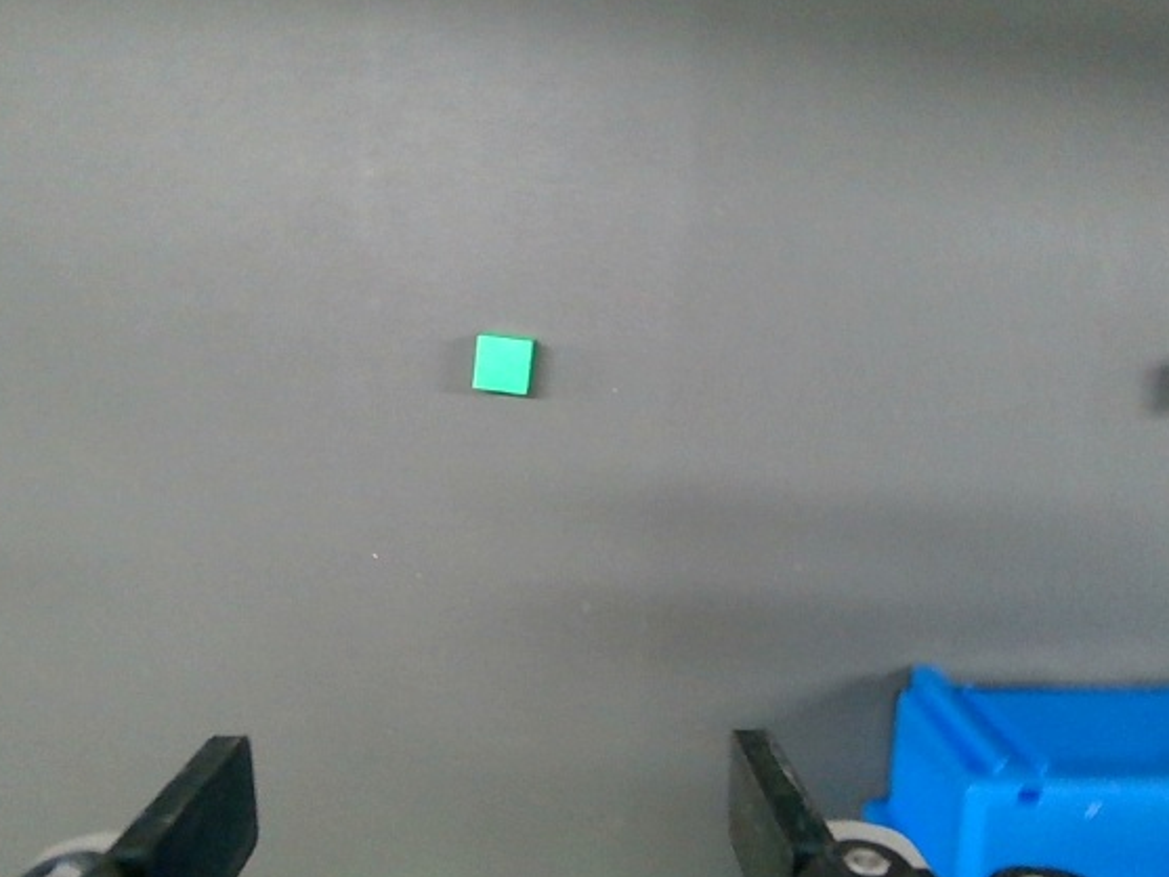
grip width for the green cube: 40 mm
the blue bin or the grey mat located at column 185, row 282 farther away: the grey mat
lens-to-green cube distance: 530 mm
